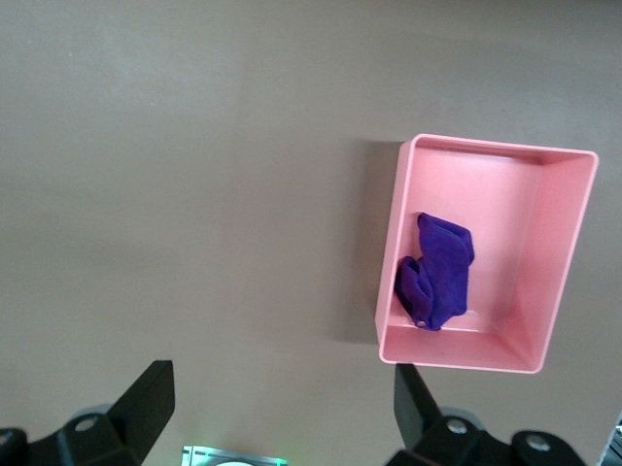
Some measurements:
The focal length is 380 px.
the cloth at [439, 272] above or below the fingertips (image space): above
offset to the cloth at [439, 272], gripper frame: right: 20.1 centimeters / down: 4.2 centimeters / forward: 38.8 centimeters
